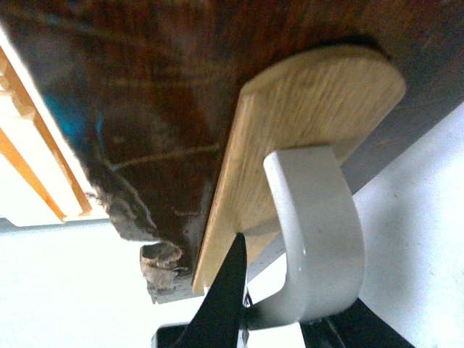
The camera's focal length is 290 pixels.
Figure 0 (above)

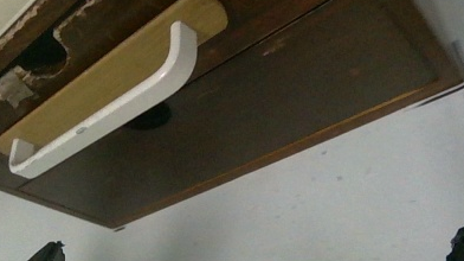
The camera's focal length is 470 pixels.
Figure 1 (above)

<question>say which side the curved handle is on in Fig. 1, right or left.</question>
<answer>left</answer>
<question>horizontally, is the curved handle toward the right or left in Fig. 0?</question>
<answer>right</answer>
